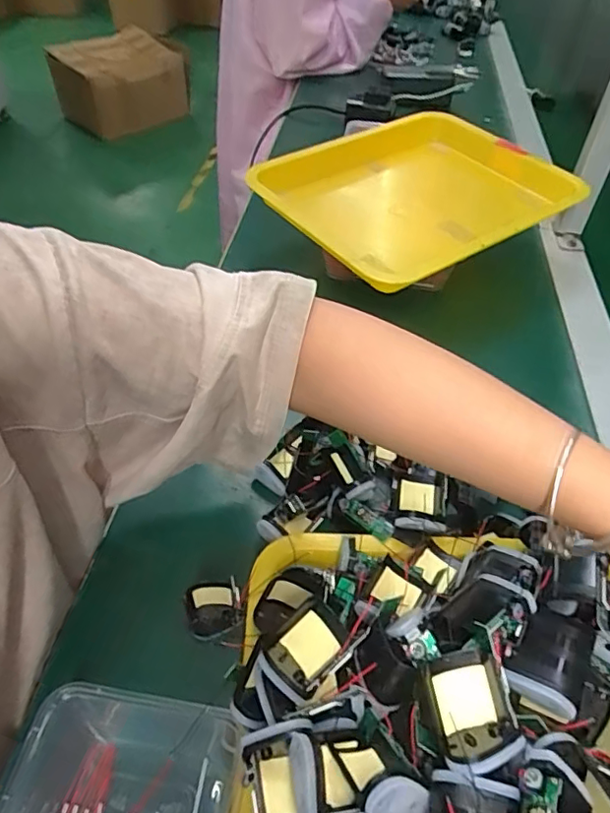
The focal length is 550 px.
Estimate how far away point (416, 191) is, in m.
0.61
